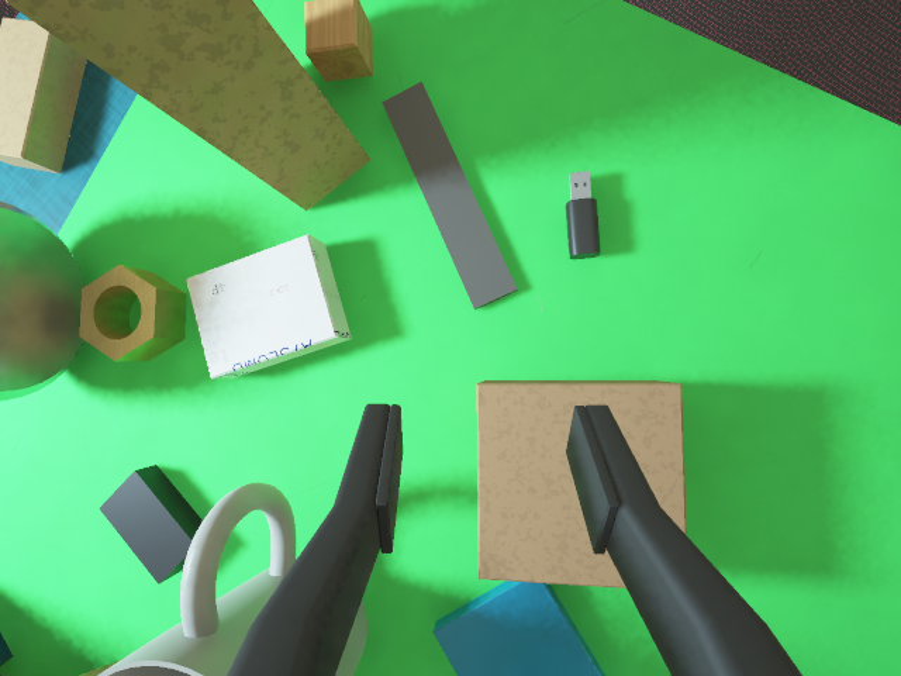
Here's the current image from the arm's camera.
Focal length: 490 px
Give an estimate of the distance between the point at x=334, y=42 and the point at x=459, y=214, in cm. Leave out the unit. 9.0
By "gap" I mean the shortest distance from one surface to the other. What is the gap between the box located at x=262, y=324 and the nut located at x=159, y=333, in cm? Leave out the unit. 1.3
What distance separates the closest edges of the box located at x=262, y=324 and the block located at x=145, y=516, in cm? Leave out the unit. 5.8
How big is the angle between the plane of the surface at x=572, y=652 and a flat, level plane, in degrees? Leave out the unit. 0
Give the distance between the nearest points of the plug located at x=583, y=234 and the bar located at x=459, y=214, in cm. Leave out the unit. 2.5
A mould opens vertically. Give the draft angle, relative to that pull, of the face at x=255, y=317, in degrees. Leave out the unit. 90
